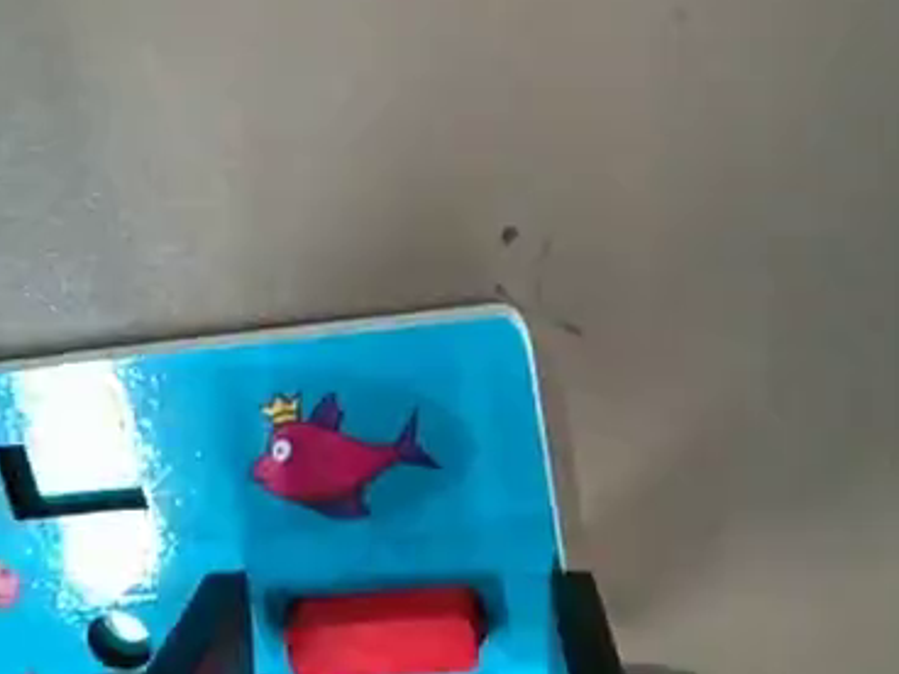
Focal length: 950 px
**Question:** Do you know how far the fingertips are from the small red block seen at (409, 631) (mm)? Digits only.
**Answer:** 5

